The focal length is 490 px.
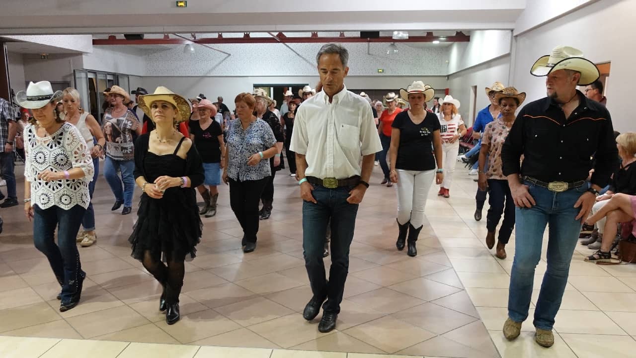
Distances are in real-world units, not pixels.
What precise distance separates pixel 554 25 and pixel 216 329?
24.0ft

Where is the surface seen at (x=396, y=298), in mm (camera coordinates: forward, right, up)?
(3779, 603, -921)

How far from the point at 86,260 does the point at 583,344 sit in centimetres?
427

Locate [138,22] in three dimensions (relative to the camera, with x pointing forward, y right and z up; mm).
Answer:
(9555, -3491, 3046)

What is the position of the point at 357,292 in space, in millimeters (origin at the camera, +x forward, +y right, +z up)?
(3912, 311, -906)

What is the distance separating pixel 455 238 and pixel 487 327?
7.82 ft

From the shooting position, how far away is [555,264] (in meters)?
3.00

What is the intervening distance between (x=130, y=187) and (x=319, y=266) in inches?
172

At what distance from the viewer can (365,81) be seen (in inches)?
810

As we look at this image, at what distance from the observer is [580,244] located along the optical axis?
5438 mm

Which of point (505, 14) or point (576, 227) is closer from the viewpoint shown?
point (576, 227)

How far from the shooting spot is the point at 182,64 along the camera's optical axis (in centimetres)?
2066

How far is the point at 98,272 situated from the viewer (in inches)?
173

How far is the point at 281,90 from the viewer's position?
20.8 m

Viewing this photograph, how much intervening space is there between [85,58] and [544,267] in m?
15.6

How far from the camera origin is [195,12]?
30.0 feet

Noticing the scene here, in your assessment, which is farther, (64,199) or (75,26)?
(75,26)

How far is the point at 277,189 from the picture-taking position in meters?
8.99

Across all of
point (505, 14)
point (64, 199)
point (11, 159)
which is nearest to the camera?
point (64, 199)

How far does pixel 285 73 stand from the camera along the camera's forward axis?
20.5 metres

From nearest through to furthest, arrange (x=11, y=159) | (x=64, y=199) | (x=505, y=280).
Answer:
(x=64, y=199), (x=505, y=280), (x=11, y=159)

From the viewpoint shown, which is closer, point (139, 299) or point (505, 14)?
point (139, 299)

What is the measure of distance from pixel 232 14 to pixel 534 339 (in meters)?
7.96
